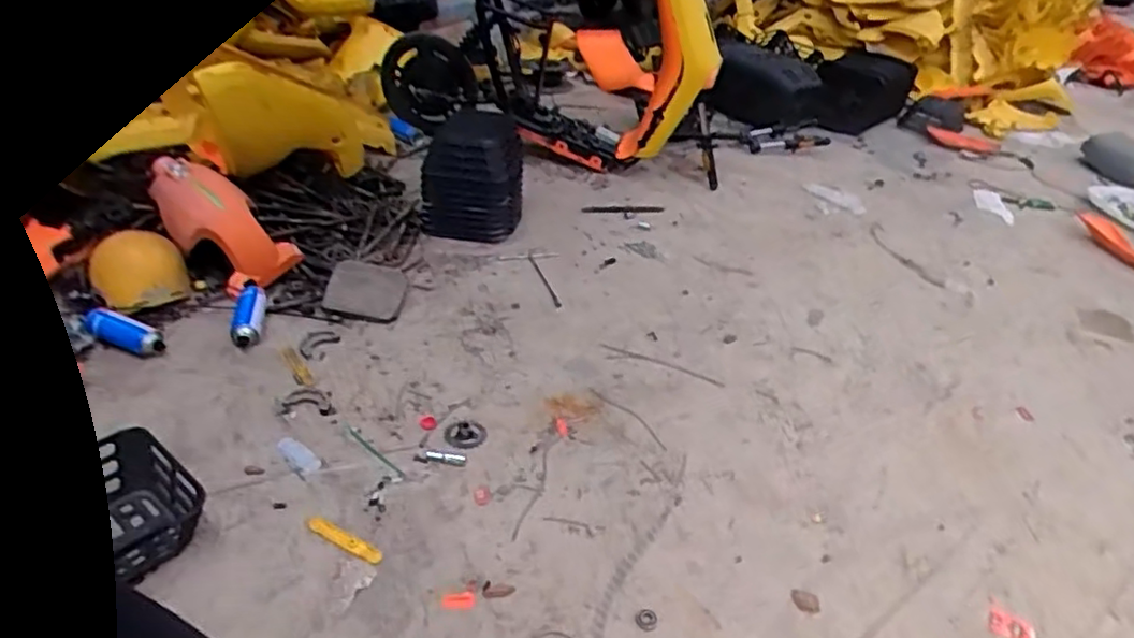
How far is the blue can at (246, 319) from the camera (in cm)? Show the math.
Opposite edges: (257, 284), (240, 348)
Physical span ~ 15.3 cm
Span in the image = sqrt((257 - 240)**2 + (348 - 284)**2) = 66 px
Focal length ~ 710 px
Depth = focal length * physical span / span in the image = 710 * 15.3 / 66 = 164.6 cm
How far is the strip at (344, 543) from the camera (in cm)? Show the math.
Opposite edges: (308, 519), (381, 560)
Physical span ~ 14.6 cm
Span in the image = sqrt((381 - 308)**2 + (560 - 519)**2) = 84 px
Depth = focal length * physical span / span in the image = 710 * 14.6 / 84 = 123.4 cm
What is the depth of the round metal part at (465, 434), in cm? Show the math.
Opposite edges: (443, 434), (487, 434)
Physical span ~ 9.0 cm
Span in the image = 487 - 443 = 44 px
Depth = focal length * physical span / span in the image = 710 * 9.0 / 44 = 145.2 cm
